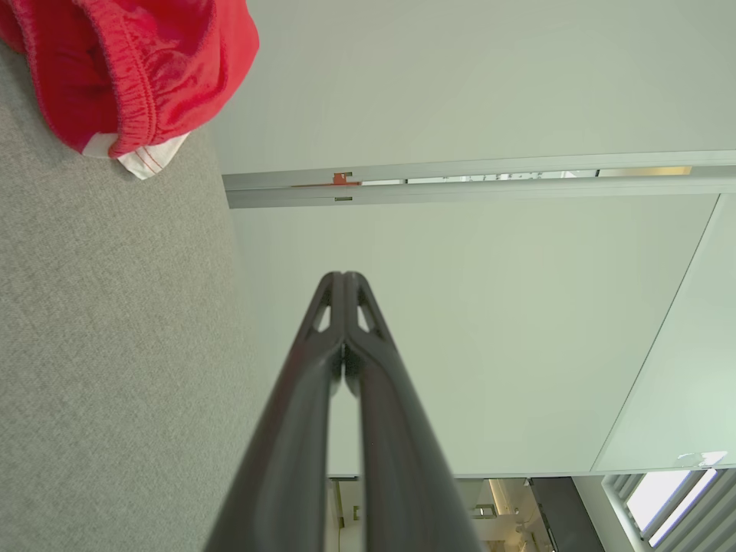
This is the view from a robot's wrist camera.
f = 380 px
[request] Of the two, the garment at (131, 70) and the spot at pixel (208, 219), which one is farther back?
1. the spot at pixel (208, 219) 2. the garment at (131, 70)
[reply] 1
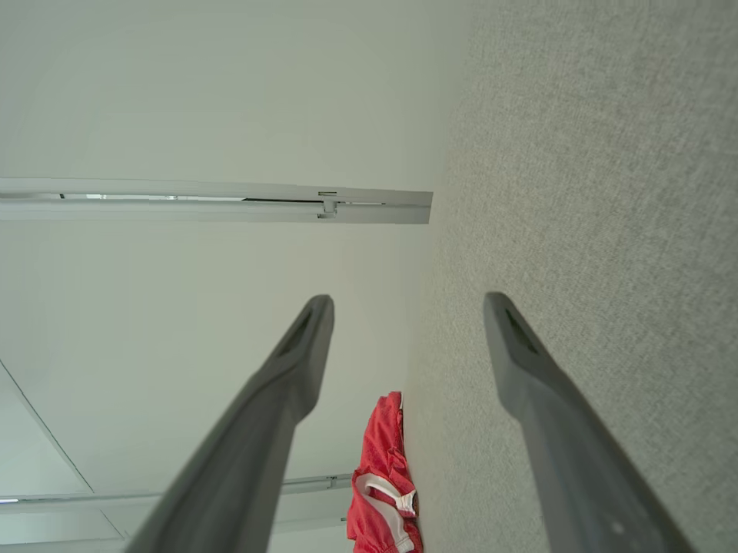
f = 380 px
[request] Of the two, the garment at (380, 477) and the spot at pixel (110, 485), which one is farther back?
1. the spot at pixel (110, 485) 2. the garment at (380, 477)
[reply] 1
